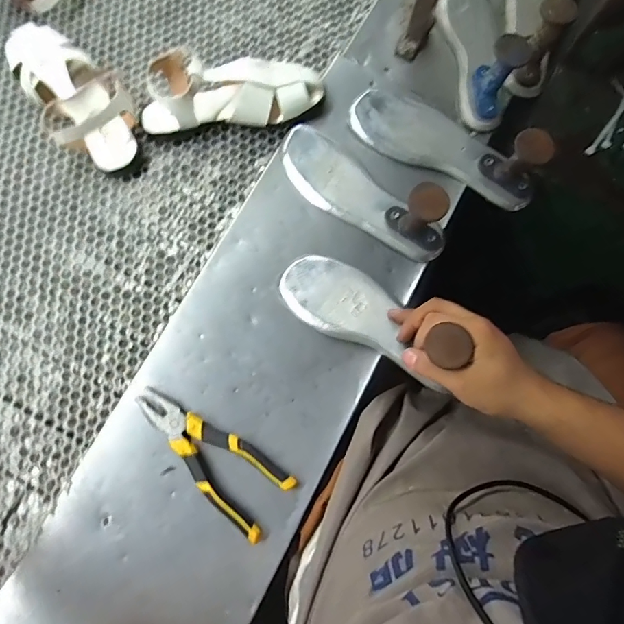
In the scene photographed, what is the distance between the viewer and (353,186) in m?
0.562

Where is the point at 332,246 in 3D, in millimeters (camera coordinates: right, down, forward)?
(26, -84, 555)

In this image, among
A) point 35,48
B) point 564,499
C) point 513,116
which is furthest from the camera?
point 513,116

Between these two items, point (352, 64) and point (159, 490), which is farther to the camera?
point (352, 64)

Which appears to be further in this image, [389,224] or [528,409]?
[389,224]

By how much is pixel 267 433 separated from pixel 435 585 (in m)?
0.243

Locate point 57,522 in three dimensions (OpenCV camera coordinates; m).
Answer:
(-0.274, 0.227, 0.493)

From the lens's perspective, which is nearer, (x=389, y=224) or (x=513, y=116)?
(x=389, y=224)

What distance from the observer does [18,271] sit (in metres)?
0.576

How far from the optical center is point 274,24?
2.148 ft

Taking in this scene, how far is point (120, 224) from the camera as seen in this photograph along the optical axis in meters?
0.589

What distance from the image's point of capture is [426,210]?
1.525 feet

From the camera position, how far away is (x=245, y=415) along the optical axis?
517 millimetres

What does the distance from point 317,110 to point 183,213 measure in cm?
23.3

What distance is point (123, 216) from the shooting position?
591mm

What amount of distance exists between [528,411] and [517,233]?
51.1cm

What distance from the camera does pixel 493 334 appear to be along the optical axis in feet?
1.386

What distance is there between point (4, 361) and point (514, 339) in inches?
30.31

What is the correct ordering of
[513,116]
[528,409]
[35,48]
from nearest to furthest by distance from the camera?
[528,409], [35,48], [513,116]

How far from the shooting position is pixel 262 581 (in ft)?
1.587

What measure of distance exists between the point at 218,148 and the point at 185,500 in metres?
0.452

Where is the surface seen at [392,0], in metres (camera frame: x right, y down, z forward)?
(0.120, -0.464, 0.633)

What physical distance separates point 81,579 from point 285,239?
0.436m
